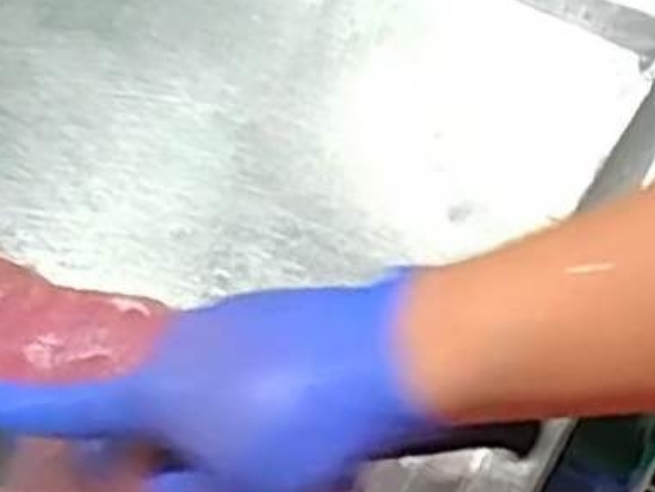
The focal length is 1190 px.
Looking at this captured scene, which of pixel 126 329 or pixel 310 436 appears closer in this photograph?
pixel 310 436

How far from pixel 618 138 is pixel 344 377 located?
0.369m

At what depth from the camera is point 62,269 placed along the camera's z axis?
628mm

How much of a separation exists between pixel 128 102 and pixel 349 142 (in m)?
0.132

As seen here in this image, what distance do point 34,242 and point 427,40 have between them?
27.3 cm

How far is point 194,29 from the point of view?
73.2 cm

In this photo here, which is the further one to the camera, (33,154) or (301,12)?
(301,12)

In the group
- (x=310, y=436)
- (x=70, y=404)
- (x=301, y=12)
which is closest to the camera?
(x=310, y=436)

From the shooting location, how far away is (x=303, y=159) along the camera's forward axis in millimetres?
681

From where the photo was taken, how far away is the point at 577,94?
72.2 cm

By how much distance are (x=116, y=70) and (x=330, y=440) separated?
37.8 cm

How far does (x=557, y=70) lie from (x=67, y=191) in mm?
302

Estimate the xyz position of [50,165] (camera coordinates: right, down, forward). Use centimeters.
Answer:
(-15.7, -4.5, 66.7)

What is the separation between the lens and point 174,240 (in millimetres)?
644

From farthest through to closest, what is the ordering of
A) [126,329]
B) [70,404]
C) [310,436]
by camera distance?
[126,329], [70,404], [310,436]

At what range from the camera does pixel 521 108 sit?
714mm

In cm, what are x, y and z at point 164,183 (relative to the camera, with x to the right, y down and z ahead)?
(-9.1, -3.5, 66.2)

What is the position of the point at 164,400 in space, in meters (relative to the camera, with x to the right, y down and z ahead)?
(-0.058, 0.054, 0.422)

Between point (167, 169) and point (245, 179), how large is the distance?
4.4 cm

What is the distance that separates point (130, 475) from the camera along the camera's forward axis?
481 millimetres

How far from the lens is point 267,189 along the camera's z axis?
2.185 feet

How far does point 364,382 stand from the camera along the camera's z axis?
0.392m
